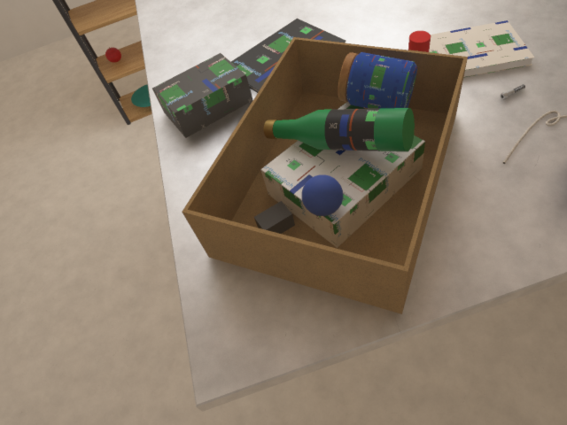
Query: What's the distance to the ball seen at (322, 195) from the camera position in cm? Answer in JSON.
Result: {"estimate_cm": 57}
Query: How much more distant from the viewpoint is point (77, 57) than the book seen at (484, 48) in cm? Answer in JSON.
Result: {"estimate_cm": 169}
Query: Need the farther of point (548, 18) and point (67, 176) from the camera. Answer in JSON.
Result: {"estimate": "point (67, 176)"}
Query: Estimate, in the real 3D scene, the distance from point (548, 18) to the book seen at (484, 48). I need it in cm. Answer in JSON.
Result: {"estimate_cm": 19}
